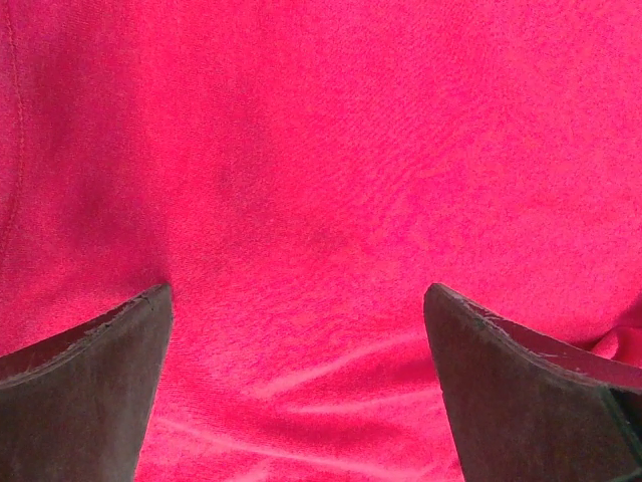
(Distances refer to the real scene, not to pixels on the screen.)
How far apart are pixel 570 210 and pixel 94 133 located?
7.67 inches

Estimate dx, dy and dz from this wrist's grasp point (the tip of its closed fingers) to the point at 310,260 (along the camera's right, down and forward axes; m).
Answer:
(0.004, -0.012, 0.018)

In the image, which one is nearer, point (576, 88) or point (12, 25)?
point (12, 25)

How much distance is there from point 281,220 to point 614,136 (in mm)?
151

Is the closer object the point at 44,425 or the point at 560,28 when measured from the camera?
the point at 44,425

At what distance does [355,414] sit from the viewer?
7.72 inches

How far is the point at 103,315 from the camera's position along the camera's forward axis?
0.363 ft

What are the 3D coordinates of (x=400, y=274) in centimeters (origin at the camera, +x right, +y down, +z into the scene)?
(3.3, 1.4, 18.1)

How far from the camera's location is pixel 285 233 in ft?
0.525

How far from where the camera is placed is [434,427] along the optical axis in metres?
0.214

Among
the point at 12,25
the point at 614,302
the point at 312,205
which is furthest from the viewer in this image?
the point at 614,302

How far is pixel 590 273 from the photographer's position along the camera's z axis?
21.3 cm

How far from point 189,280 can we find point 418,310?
9.8cm

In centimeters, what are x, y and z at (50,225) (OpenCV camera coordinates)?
(-8.8, -0.5, 13.5)

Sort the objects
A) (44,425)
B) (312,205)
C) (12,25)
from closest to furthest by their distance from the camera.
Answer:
(44,425) → (12,25) → (312,205)

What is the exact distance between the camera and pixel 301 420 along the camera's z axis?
188 millimetres

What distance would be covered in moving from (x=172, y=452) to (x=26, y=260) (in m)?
0.096

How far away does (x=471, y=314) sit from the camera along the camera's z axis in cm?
11.4

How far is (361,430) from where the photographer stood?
19.9 centimetres

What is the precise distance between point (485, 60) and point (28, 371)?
17.1 cm

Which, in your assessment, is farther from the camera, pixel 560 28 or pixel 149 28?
pixel 560 28

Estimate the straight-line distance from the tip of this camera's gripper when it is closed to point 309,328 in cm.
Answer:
3.1

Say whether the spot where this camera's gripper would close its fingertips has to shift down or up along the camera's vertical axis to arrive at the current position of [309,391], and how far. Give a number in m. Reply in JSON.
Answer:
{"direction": "down", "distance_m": 0.045}

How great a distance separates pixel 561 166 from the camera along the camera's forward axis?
0.619 feet

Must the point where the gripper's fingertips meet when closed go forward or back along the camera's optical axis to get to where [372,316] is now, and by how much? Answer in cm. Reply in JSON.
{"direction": "forward", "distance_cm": 3.4}

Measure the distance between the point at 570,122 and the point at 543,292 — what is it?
0.255 feet

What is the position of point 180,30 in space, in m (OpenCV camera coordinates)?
(-0.044, -0.065, 0.131)
